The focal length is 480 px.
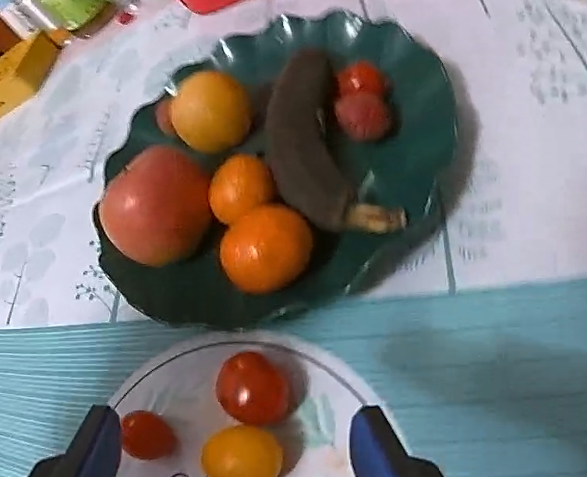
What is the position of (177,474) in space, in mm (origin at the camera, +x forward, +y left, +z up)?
(220, 58, -122)

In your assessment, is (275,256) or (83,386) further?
(83,386)

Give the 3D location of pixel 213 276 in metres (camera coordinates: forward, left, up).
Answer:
(0.266, 0.045, -0.021)

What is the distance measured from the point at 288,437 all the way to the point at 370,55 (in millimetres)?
235

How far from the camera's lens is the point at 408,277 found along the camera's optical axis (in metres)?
0.228

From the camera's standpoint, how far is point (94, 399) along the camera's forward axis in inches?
10.41

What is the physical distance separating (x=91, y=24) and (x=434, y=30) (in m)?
0.459

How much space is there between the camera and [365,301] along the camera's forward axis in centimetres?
23.1

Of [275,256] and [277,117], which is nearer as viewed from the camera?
[275,256]

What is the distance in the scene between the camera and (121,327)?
28.4cm

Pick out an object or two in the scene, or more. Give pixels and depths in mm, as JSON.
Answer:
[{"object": "yellow cherry tomato", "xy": [242, 456], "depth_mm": 186}, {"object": "small red tomato", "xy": [148, 434], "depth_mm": 214}, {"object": "green dish", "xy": [421, 175], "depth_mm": 230}, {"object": "larger red tomato", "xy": [253, 387], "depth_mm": 203}]

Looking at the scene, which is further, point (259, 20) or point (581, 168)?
point (259, 20)

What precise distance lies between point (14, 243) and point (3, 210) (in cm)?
7.1

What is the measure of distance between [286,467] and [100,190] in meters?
0.269

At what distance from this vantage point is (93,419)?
0.099 m

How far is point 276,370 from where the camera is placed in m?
0.211

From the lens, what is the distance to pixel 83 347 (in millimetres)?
289

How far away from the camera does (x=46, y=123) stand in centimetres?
48.5
